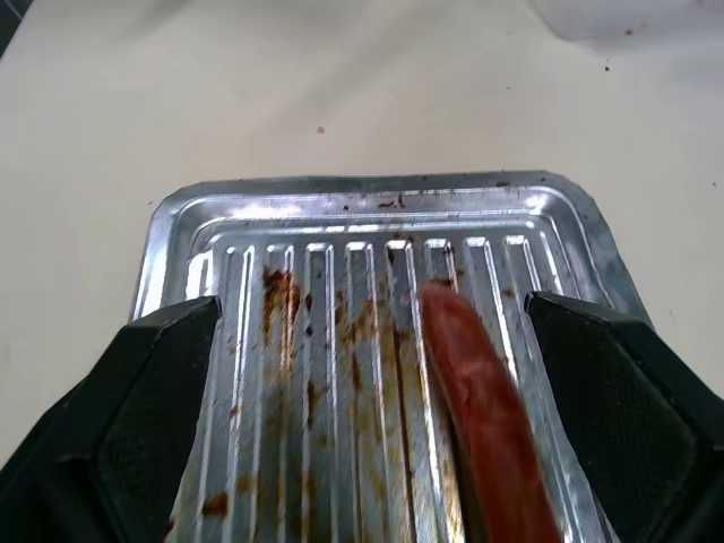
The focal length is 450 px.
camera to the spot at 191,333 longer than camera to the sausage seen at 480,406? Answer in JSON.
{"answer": false}
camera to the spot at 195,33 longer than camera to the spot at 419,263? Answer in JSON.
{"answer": true}
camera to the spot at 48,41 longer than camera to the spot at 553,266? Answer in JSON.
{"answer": true}
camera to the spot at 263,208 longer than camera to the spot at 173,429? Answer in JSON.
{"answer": true}
